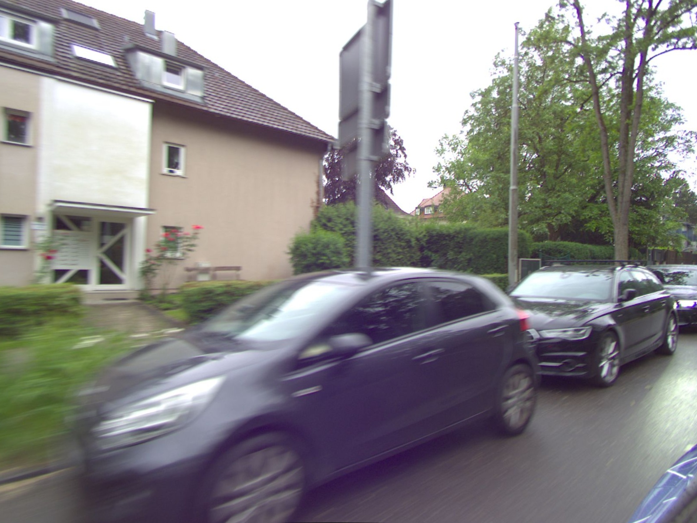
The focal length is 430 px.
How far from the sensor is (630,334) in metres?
5.97

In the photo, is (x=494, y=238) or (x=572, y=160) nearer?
(x=494, y=238)

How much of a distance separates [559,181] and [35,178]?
2567 centimetres

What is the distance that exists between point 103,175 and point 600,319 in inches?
497

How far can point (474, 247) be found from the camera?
18499mm

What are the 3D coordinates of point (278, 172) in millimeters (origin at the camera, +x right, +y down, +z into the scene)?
(-2742, -3313, 16645)

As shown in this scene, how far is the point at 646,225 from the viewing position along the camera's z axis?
2487cm

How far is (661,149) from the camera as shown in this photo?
24.7 m

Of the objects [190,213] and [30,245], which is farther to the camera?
[190,213]

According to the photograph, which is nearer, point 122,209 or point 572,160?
point 122,209

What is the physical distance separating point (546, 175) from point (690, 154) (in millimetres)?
7944

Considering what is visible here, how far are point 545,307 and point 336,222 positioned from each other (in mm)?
12061

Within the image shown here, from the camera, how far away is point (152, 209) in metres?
13.7

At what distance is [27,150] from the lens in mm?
11028

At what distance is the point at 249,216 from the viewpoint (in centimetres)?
1588

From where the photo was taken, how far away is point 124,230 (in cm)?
1285

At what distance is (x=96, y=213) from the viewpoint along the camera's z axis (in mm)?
12269

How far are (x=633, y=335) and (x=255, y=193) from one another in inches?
507

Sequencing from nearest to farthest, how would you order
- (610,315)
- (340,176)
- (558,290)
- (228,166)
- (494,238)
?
(610,315) < (558,290) < (228,166) < (494,238) < (340,176)

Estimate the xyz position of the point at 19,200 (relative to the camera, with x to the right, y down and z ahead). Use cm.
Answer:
(-856, -153, 1094)

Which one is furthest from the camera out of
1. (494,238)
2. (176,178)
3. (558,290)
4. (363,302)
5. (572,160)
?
(572,160)

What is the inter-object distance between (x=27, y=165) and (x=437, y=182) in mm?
37038

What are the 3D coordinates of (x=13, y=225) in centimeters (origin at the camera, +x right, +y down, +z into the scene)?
(-882, -90, 1108)
